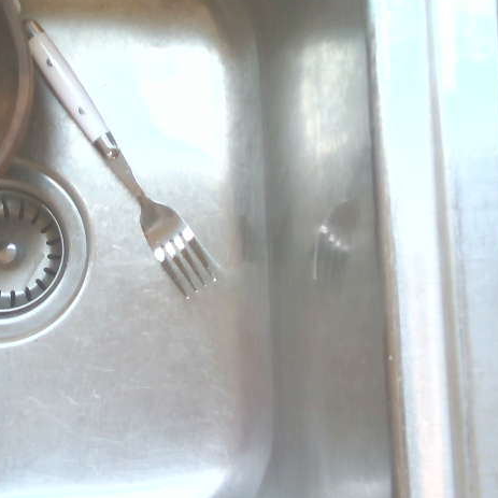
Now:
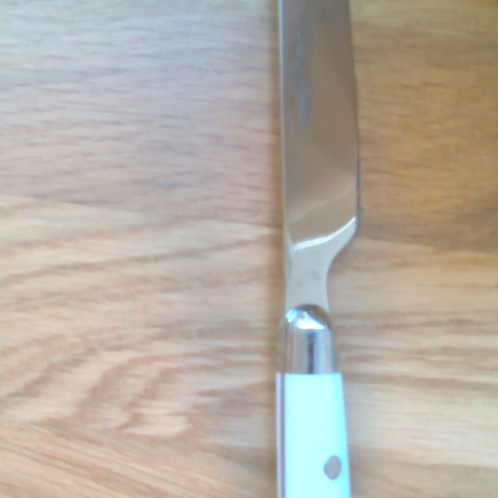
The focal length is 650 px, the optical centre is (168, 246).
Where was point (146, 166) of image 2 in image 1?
out of view
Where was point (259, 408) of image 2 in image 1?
out of view
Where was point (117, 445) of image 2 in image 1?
out of view
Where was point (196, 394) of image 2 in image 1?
out of view
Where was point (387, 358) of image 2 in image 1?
out of view
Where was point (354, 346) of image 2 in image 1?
out of view
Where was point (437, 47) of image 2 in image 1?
out of view
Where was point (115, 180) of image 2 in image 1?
out of view
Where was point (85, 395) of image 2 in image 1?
out of view
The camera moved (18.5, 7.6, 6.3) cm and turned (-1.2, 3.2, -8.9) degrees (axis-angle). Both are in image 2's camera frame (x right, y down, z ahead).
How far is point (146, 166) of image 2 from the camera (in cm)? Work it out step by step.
Same point in image 1: out of view, so can't triangulate
Depth by eye ~ 14.5 cm
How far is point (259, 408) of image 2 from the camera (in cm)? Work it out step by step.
Same point in image 1: out of view, so can't triangulate
Depth by eye ~ 14.4 cm
